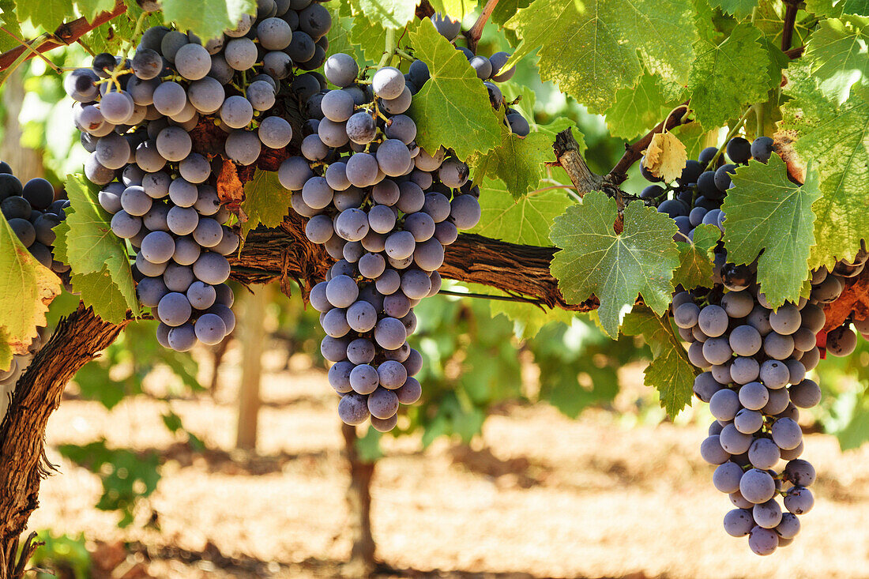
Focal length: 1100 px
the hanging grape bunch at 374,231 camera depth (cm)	53.9
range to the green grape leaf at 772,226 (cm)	58.8
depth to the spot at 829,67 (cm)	57.3
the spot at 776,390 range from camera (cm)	61.4
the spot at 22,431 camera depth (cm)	69.3
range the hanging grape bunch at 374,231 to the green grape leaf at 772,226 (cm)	21.6
